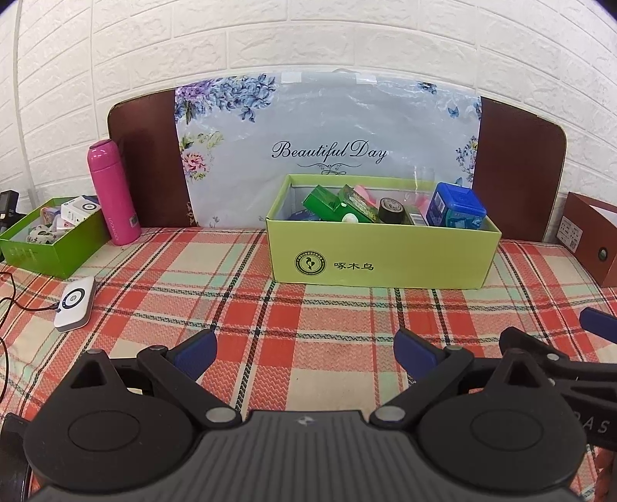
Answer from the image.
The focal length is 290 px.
Distance from camera: which is greater, the blue tub @ (x=455, y=208) or the flowered sheet @ (x=328, y=151)?
flowered sheet
Nearer to camera: the pink bottle @ (x=112, y=192), or the light green box @ (x=381, y=254)?
light green box
Guess how far the checked tablecloth @ (x=308, y=320) is from the lens. [meters] Just the number.
0.308
If you measured from the camera, would pixel (x=467, y=378) or the brown board @ (x=142, y=162) be closer?
pixel (x=467, y=378)
How big is the depth gap between pixel (x=116, y=121) and pixel (x=359, y=278), in meters? Just the number.
0.065
